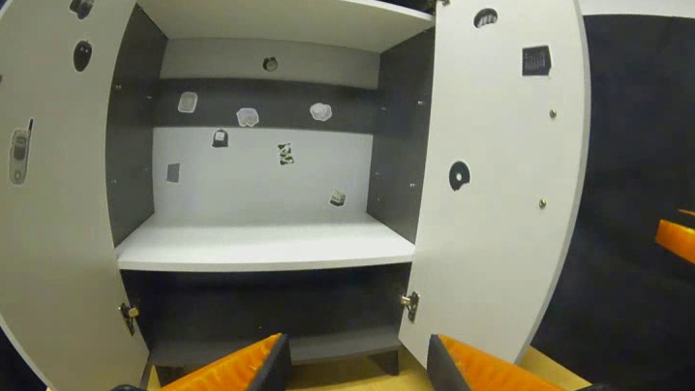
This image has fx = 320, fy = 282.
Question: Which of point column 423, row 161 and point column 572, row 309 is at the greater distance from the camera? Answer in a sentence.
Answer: Measured from the camera, the farther of point column 423, row 161 and point column 572, row 309 is point column 572, row 309.

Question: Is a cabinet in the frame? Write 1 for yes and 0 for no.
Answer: 1

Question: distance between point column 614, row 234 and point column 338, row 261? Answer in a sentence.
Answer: The real-world distance between point column 614, row 234 and point column 338, row 261 is approximately 38.4 inches.

